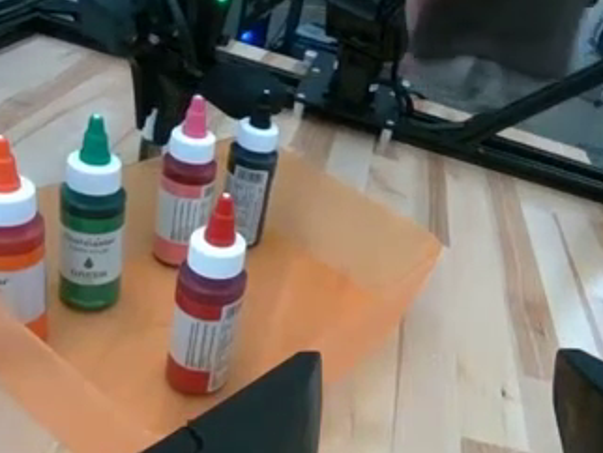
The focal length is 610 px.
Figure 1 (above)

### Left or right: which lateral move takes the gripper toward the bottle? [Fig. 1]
Left.

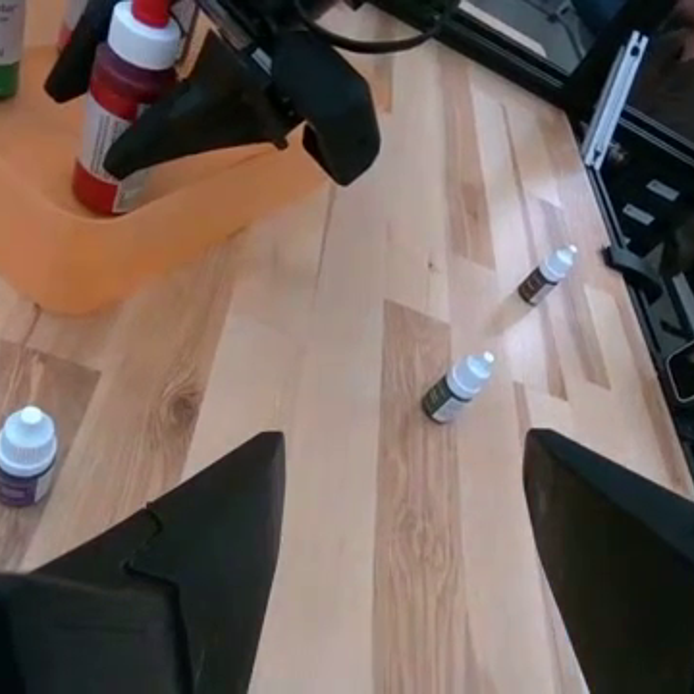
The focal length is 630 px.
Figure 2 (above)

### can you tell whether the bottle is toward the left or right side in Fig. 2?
Right.

